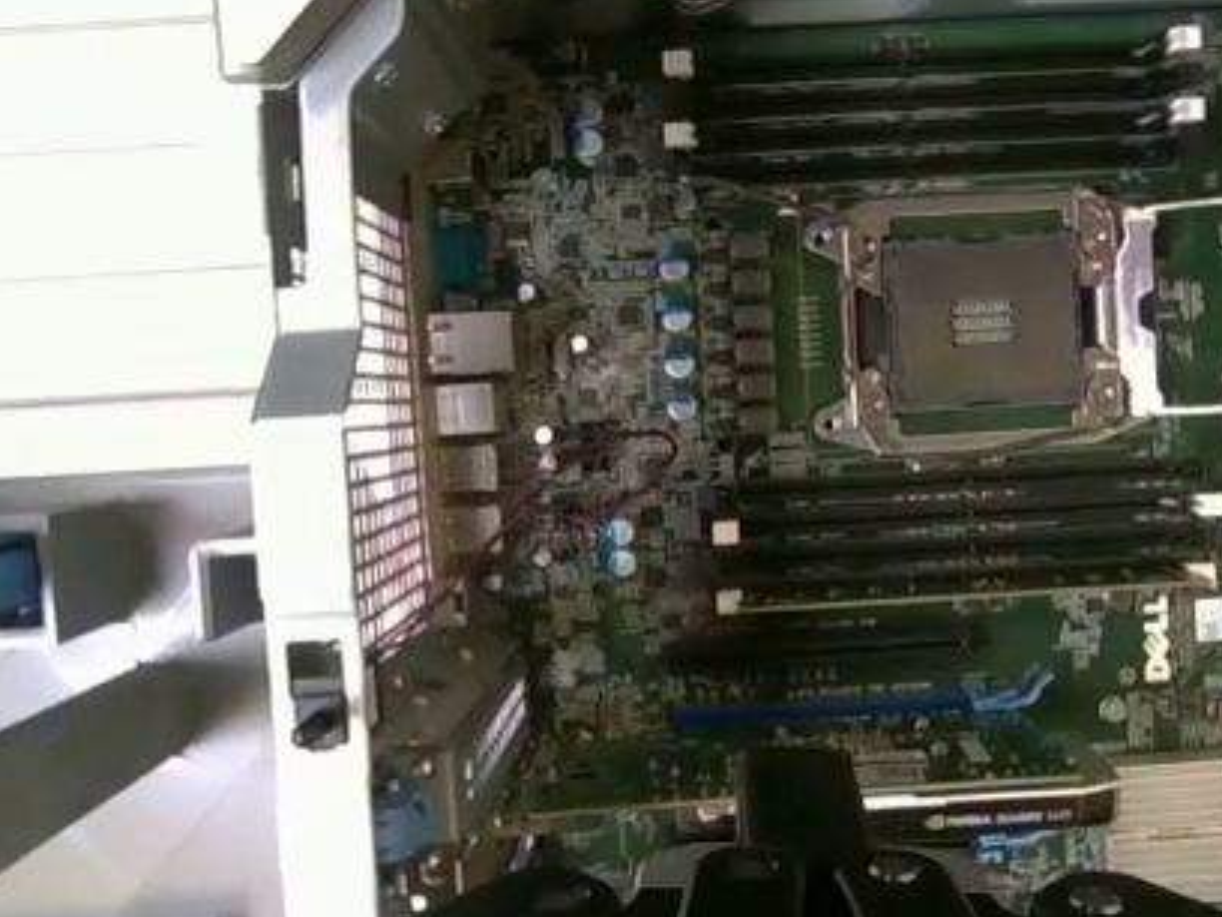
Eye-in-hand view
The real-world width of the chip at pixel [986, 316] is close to 5.8 centimeters.
